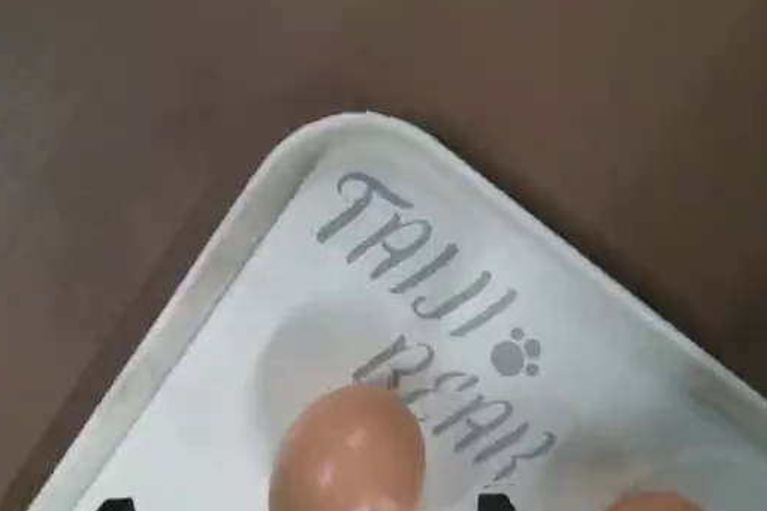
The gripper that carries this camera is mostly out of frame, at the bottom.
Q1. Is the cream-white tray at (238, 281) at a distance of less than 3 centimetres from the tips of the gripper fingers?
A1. No.

